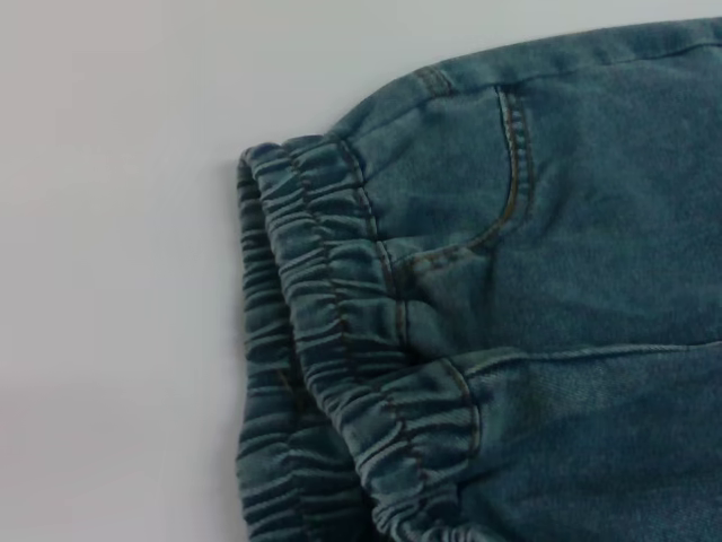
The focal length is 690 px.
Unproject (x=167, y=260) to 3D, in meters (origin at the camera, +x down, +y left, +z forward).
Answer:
(-0.006, 0.072, 0.267)

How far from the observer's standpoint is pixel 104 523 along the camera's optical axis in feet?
0.747

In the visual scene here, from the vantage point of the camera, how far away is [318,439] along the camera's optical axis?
0.238 metres

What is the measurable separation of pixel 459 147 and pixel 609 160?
6.5cm

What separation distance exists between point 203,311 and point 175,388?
0.031m

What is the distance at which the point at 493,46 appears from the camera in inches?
12.56

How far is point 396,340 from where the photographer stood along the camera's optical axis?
0.246 m

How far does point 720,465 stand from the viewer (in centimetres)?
24.3

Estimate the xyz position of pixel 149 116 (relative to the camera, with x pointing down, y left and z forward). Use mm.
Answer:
(-67, 86, 292)

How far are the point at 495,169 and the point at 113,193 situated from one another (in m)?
0.156

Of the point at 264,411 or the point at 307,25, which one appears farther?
the point at 307,25

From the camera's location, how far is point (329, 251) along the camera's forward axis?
0.848 ft

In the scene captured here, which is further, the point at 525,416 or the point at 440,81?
the point at 440,81

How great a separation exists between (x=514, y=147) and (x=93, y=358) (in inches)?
7.36

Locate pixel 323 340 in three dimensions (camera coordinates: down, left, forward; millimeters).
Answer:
(23, 11, 242)

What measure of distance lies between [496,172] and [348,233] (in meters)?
0.071

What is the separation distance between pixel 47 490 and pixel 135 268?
0.084 metres

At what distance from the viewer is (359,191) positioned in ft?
0.889

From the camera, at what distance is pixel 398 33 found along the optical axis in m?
0.319

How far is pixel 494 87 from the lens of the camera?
300 mm
